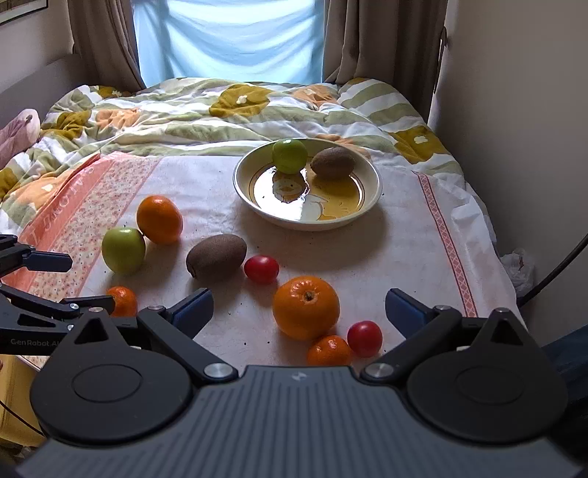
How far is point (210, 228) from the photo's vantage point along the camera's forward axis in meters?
0.332

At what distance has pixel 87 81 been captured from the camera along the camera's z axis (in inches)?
45.62

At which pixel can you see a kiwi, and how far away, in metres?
[216,257], 0.260 metres

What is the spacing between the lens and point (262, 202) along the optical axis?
36.2 centimetres

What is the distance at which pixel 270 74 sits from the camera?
142.7 cm

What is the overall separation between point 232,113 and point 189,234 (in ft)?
2.522

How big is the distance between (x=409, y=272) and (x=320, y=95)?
106.1cm

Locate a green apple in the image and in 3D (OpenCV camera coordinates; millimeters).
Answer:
[123,255], at (-187, 31, 251)

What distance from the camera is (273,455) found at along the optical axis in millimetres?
33

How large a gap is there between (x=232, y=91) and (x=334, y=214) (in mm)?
943

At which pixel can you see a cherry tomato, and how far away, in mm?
(261, 269), 268 mm

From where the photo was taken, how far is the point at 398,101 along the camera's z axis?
100.8 centimetres

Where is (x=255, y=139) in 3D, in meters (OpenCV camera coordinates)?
(-0.138, -0.286, 0.867)

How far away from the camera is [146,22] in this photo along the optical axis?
114.1cm

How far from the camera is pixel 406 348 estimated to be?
0.066 meters

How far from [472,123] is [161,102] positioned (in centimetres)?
140.0

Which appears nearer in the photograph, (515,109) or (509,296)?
(509,296)

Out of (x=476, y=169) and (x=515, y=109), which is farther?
(x=476, y=169)

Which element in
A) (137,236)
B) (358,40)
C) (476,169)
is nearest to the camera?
(137,236)

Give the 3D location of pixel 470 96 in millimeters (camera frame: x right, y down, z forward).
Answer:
(747, -558, 913)

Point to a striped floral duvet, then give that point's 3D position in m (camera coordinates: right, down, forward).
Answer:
[228,110], at (-0.269, -0.448, 0.974)

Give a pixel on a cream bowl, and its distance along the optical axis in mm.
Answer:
(371, 206), 319 mm
